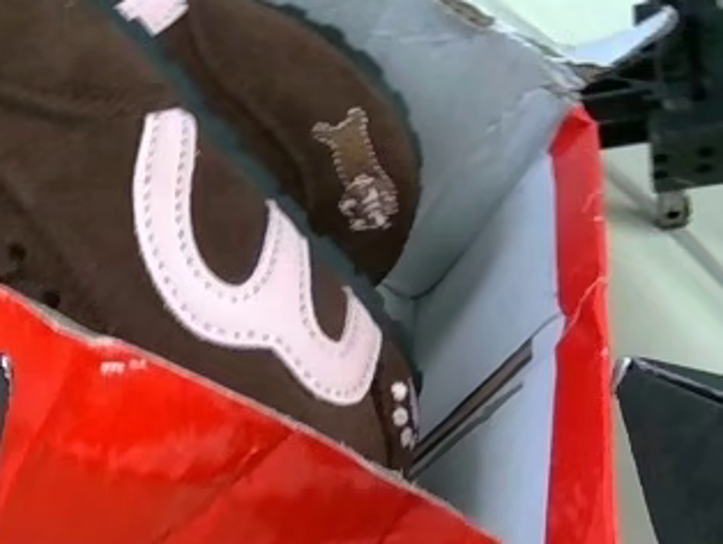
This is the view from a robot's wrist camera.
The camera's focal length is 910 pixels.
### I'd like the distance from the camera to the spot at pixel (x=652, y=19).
32.4 centimetres.

